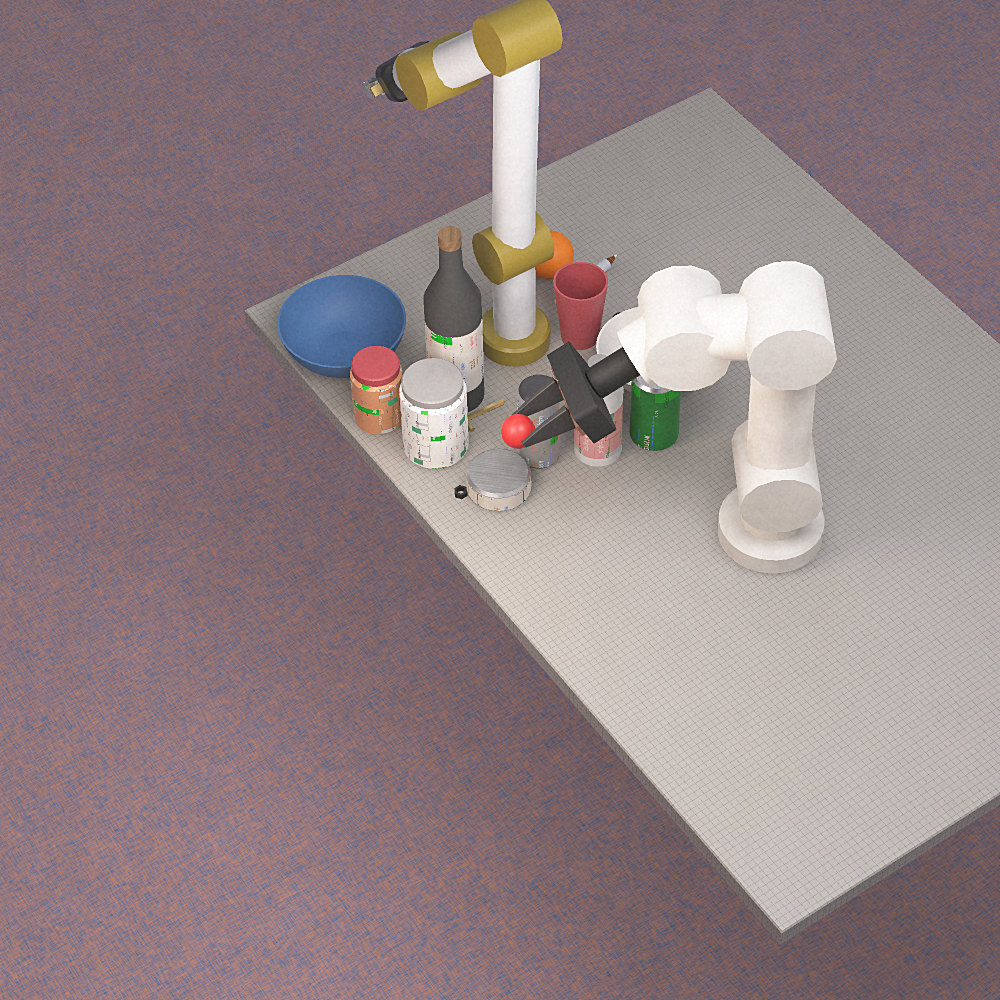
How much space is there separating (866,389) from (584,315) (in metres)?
0.397

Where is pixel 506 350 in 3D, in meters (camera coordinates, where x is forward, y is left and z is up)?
(3.387, -0.009, 0.204)

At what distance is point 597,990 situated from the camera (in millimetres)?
3559

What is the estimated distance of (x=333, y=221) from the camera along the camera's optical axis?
4.588 metres

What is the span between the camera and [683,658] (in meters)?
3.089

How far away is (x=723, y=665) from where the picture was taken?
308.1cm

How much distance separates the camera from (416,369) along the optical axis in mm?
3231

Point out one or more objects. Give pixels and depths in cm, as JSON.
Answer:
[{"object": "bowl", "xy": [339, 322], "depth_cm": 346.0}, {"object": "can", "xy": [498, 479], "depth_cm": 323.6}]

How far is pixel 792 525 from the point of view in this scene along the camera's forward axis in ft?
10.215

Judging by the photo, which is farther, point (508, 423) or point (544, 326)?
point (544, 326)

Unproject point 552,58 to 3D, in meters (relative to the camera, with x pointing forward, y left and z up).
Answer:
(4.874, -0.103, 0.868)

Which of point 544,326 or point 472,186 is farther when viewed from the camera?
point 472,186

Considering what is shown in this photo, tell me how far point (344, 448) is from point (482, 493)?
3.403 ft

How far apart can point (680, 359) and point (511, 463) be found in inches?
14.85

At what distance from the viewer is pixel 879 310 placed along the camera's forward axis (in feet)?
11.383

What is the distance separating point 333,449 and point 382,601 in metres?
0.341

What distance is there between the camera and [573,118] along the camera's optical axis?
476.0 centimetres
